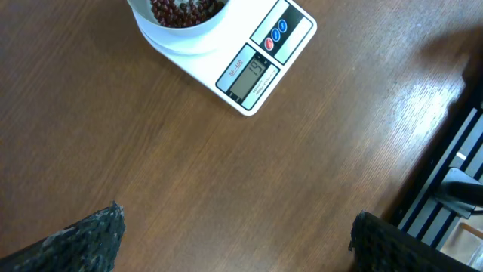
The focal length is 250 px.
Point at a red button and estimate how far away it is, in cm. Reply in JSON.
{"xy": [269, 41], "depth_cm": 30.9}
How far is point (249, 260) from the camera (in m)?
0.32
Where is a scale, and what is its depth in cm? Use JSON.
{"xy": [238, 57], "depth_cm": 30.6}
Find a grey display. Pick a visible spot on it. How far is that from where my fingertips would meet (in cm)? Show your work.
Where the fingertips would meet: at (239, 223), depth: about 9.5 cm
Grey display: at (255, 69), depth: about 30.9 cm
Ahead = object depth - fingertip depth = 30.9 - 9.5 = 21.4 cm
Right of the fingertips: about 1.8 cm
Down from the fingertips: about -11.8 cm
Distance = sqrt(ahead^2 + right^2 + down^2) = sqrt(21.4^2 + 1.8^2 + (-11.8)^2) = 24.5 cm
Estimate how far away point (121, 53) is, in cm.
33.0
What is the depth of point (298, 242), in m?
0.32
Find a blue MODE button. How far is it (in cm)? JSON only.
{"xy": [282, 23], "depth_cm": 31.0}
